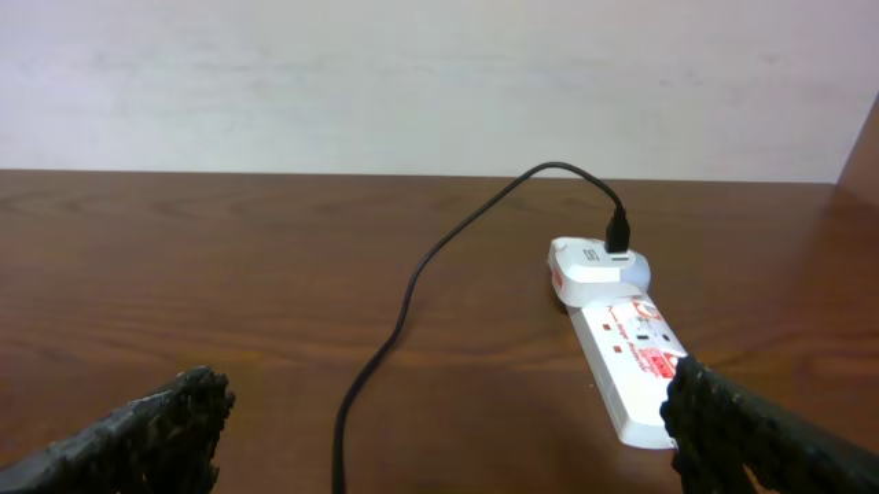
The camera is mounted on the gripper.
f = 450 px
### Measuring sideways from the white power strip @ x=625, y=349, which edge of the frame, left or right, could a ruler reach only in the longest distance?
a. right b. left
b.

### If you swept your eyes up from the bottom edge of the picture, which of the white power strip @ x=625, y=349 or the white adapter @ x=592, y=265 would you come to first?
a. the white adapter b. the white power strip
b.

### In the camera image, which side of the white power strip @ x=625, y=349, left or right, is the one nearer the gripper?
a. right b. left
b.

